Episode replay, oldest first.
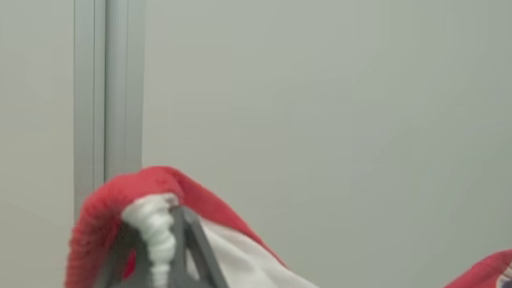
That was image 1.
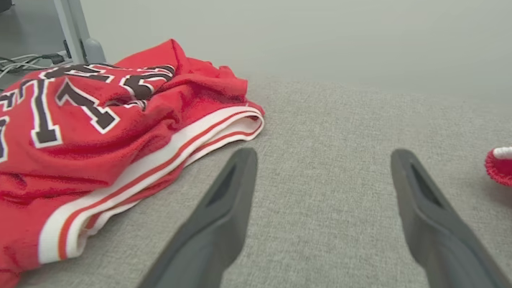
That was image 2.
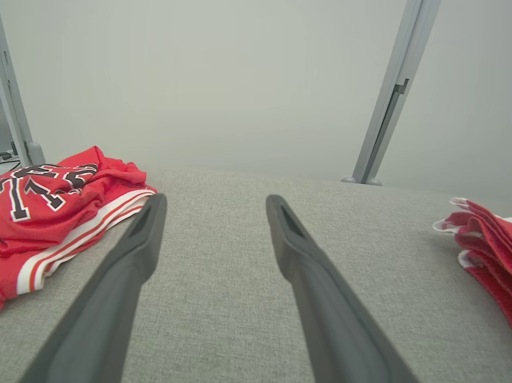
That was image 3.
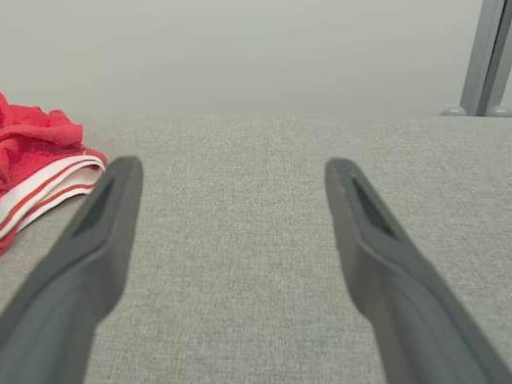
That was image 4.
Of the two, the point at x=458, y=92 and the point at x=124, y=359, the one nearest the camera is the point at x=124, y=359.
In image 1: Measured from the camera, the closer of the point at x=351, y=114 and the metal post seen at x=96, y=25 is the metal post seen at x=96, y=25.
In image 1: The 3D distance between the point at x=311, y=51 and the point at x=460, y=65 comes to 29.4 cm.
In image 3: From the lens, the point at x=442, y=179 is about 73.6 cm away.
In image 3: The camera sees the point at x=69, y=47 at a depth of 58.2 cm.
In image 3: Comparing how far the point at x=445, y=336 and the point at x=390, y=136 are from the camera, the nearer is the point at x=445, y=336.
